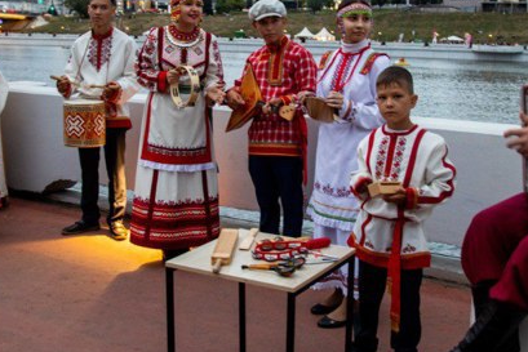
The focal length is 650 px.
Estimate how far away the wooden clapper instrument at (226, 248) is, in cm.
296.1
